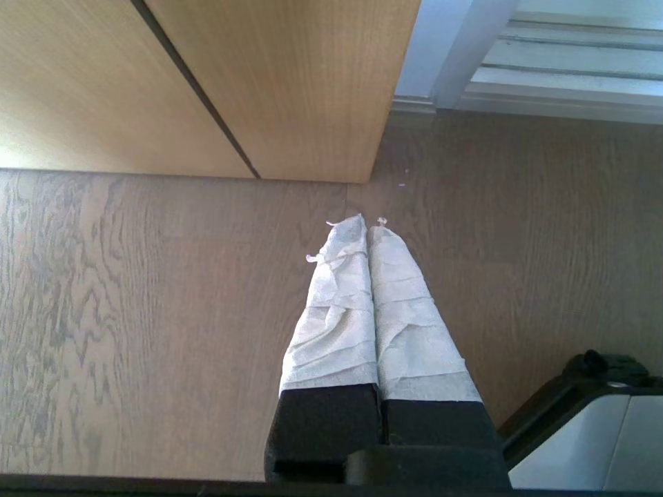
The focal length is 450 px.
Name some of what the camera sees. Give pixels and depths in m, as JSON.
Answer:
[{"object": "light wood panel", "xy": [292, 81], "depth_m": 0.357}, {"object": "wood floor", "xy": [85, 310], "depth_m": 0.670}]

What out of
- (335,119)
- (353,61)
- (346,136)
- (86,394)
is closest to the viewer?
(353,61)

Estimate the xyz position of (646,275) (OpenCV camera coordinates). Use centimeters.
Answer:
(46.8, 4.0, 67.8)

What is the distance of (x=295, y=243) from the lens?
0.680 metres

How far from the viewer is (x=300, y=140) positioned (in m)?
0.488

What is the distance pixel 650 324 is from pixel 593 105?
335mm

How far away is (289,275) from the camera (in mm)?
676

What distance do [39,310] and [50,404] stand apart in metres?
0.141

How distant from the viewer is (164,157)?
57.5 centimetres

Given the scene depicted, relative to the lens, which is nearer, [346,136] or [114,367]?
[346,136]

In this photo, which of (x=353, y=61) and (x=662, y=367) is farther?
(x=662, y=367)

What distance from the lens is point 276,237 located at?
2.233ft

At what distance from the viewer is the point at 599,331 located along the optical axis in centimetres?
67.1

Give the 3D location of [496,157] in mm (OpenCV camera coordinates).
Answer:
(252, -139, 695)

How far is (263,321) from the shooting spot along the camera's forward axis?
2.194ft

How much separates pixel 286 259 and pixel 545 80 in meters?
0.442

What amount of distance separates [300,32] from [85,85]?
206 millimetres

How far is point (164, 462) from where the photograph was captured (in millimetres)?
650
